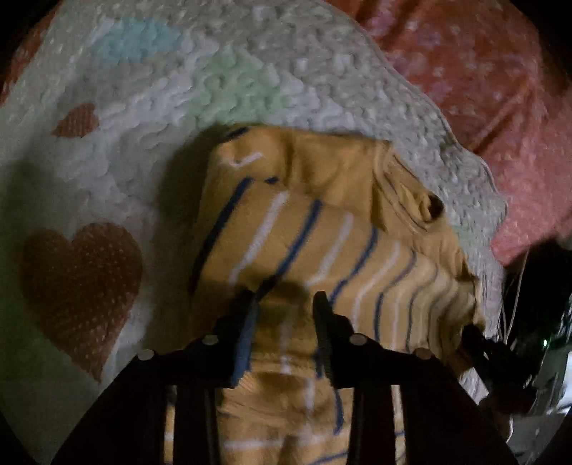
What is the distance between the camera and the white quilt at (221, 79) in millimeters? 146 mm
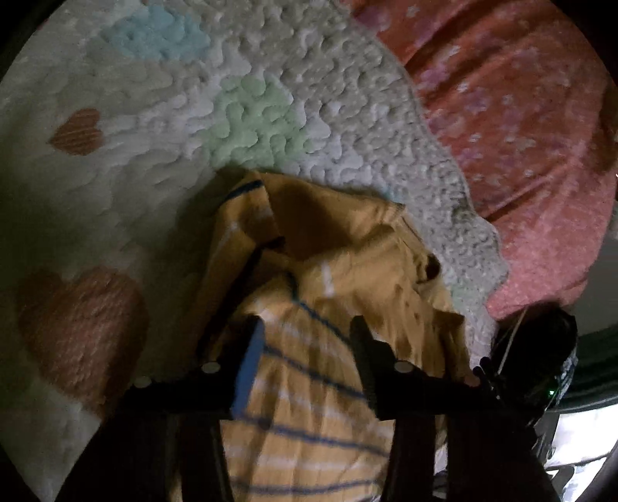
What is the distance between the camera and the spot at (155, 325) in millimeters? 115 mm
